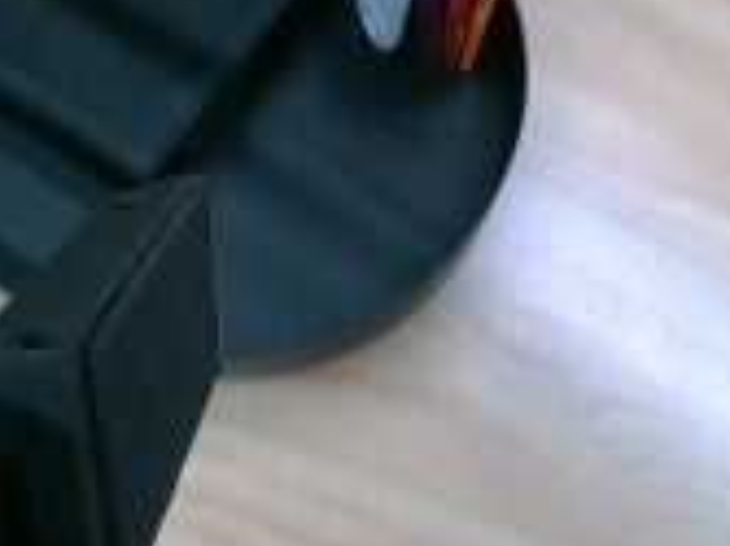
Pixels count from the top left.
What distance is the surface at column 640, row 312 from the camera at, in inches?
About 9.9 in.
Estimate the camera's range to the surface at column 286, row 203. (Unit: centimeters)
About 25.6 cm.
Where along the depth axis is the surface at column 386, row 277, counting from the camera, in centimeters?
About 25.0 cm.
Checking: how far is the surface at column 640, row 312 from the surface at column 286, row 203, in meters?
About 0.099 m.
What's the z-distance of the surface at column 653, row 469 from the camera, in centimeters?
About 24.1 cm.
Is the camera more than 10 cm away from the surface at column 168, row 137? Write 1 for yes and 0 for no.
1
